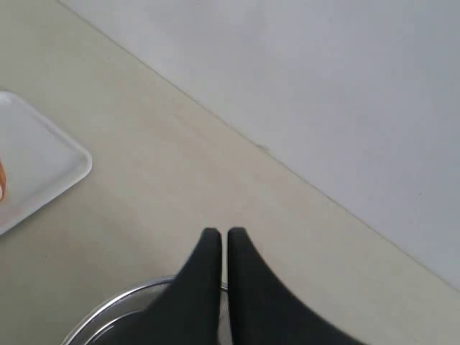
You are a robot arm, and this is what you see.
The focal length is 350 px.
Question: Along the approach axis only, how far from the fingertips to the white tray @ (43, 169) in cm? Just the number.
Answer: 26.9

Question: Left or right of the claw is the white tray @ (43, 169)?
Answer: left

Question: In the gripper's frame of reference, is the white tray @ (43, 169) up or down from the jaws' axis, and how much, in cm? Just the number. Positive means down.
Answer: 7.8

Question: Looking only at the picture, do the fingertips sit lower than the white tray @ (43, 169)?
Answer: yes

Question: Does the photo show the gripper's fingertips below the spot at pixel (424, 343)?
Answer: no

